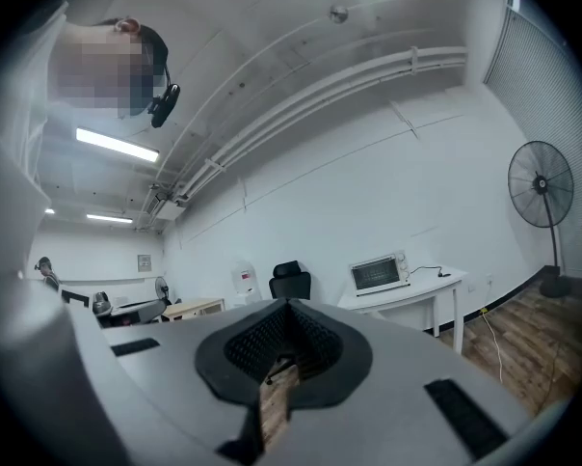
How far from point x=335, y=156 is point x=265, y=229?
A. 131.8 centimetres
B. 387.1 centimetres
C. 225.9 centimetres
A.

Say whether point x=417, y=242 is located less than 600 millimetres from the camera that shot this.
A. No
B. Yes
A.

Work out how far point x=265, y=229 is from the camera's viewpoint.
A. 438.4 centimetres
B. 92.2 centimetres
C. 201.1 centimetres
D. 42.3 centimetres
C.

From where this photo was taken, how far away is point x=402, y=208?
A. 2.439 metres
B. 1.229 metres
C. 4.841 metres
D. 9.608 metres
B.

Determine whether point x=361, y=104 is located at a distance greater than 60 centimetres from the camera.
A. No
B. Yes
B.

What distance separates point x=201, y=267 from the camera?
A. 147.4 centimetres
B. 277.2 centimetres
B.

